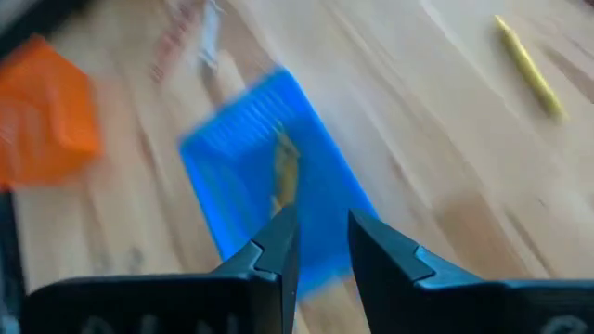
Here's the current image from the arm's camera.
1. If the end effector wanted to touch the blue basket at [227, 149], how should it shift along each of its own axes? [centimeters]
8.0 centimetres to the left / 2.8 centimetres down / 17.5 centimetres forward
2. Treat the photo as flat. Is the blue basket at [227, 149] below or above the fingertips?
above
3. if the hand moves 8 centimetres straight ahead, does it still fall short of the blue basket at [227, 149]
yes
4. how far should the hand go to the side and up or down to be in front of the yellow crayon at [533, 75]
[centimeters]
16.5 centimetres to the right / 4.2 centimetres up
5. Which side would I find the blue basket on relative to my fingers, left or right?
left
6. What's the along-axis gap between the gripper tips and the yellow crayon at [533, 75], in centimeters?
roughly 14.1 centimetres
